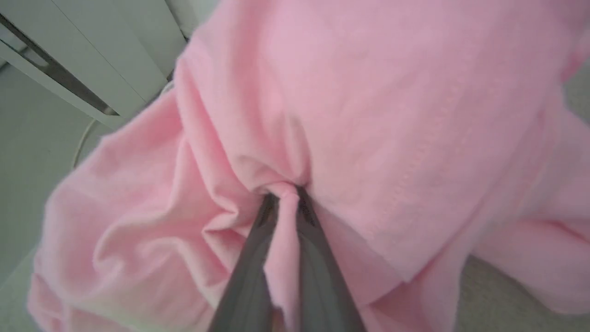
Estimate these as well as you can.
Q: So how far away from us is the white cabinet at (91, 51) in this picture? A rough figure will do. Reply in plain English.
A: The white cabinet at (91, 51) sits about 48 cm away.
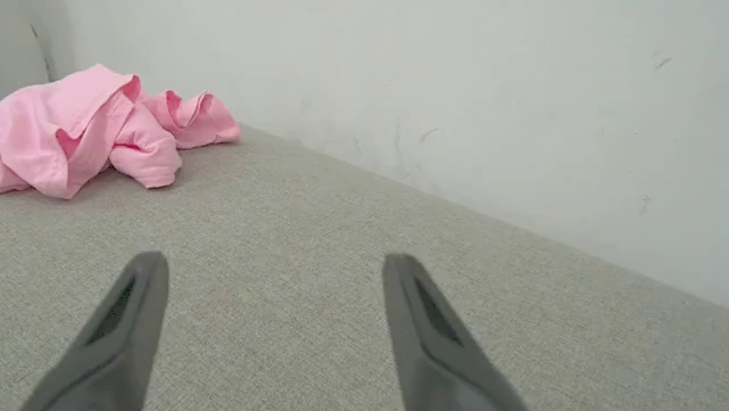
Q: So how far away from us is the point at (122, 392) in this picture? A rough figure will do. Reply in plain English.
A: The point at (122, 392) sits about 8 cm away.
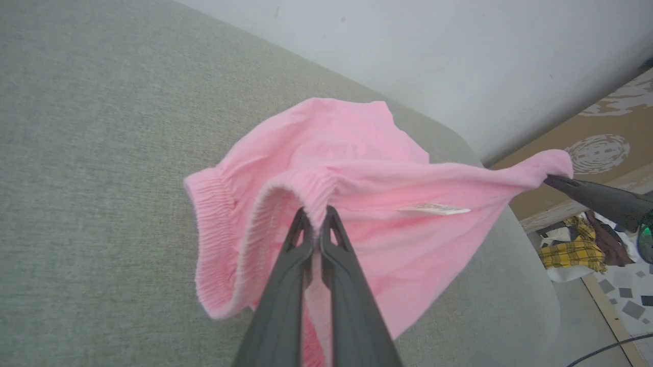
Q: So how far away from us is the pale wall at (458, 51) in this picture? A rough figure will do. Reply in plain English.
A: The pale wall at (458, 51) sits about 62 cm away.
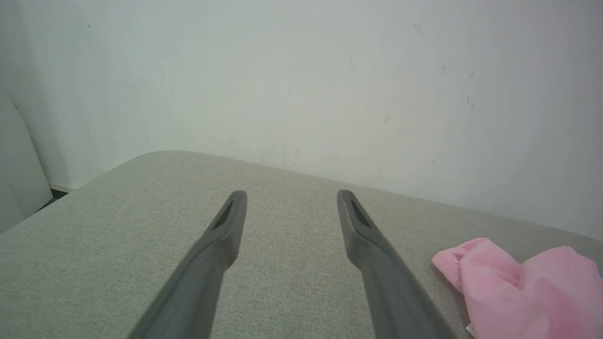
Q: So how far away from us is the point at (120, 324) in this picture? A rough figure will do. Reply in plain English.
A: The point at (120, 324) sits about 18 cm away.
